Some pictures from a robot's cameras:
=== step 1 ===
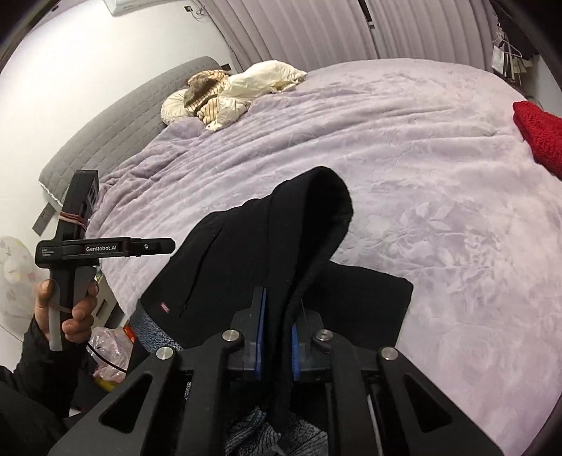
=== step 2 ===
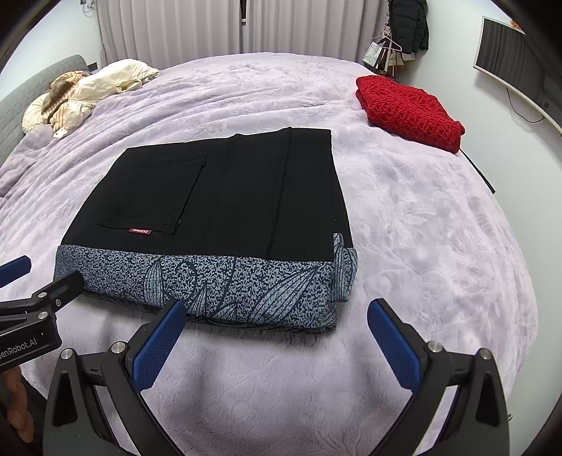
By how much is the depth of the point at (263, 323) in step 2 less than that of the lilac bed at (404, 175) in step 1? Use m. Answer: 0.141 m
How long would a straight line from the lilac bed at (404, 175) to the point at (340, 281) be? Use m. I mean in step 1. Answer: 0.192 m
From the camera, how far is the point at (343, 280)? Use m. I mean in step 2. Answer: 0.122 m
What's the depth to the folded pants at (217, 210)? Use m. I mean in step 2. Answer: 0.155 m
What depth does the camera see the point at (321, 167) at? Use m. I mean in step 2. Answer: 0.173 m
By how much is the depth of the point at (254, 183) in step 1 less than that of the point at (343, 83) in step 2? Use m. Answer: 0.111 m
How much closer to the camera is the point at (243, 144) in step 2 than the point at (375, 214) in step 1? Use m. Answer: 0.046 m
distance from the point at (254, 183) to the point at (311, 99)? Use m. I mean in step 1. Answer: 0.513 m
